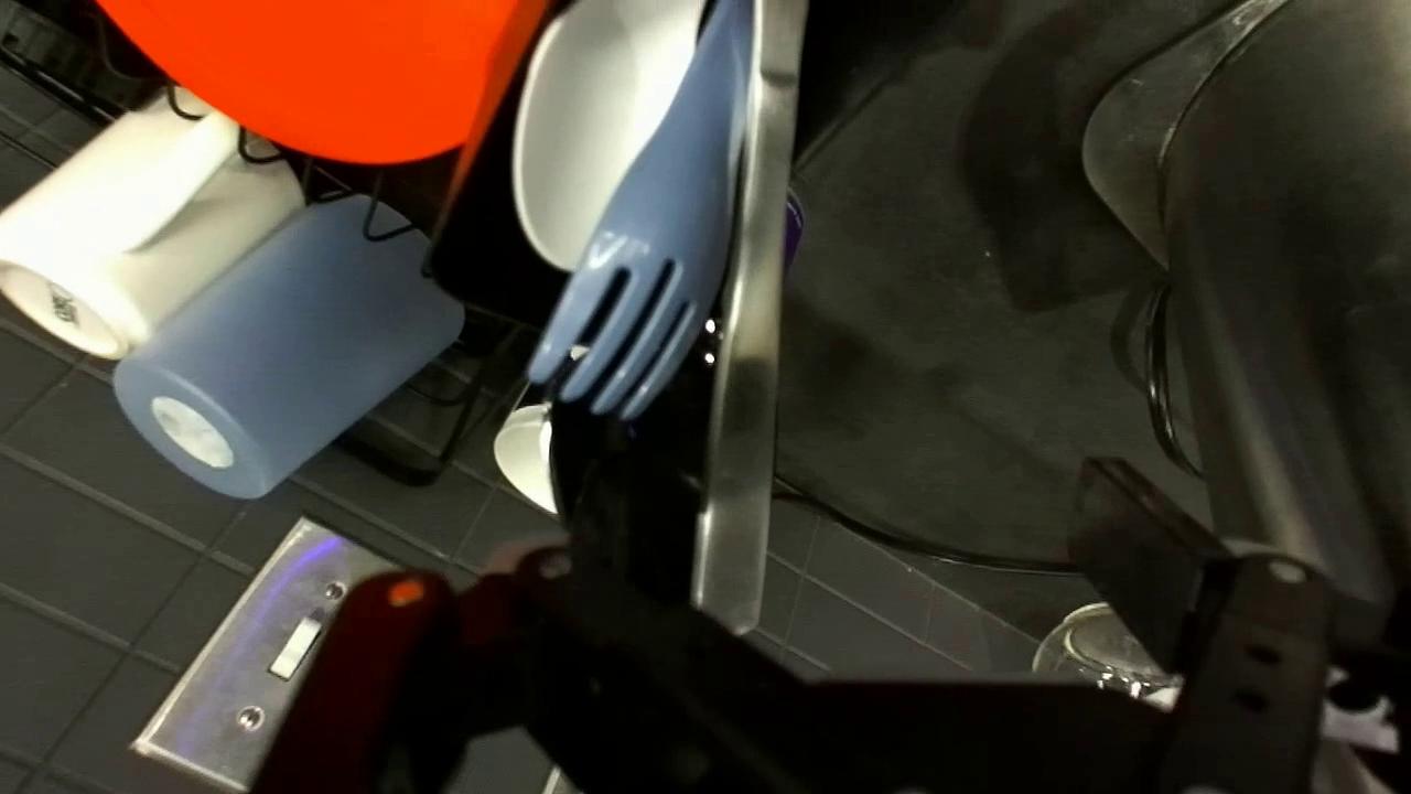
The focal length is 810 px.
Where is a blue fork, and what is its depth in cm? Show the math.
Location: (660, 244)
Edges: (585, 402), (748, 83)
Size in the image = sqrt((748 - 585)**2 + (402 - 83)**2) = 358 px
Real size ~ 6.9 cm
Distance from the camera = focal length * real size / size in the image = 810 * 6.9 / 358 = 15.6 cm
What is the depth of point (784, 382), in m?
0.45
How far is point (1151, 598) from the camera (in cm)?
13.3
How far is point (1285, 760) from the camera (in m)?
0.07
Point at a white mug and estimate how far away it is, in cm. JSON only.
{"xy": [121, 232], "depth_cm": 31.1}
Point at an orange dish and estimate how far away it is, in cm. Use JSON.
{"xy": [331, 67], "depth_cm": 27.0}
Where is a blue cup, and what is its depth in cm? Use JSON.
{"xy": [286, 343], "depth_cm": 32.5}
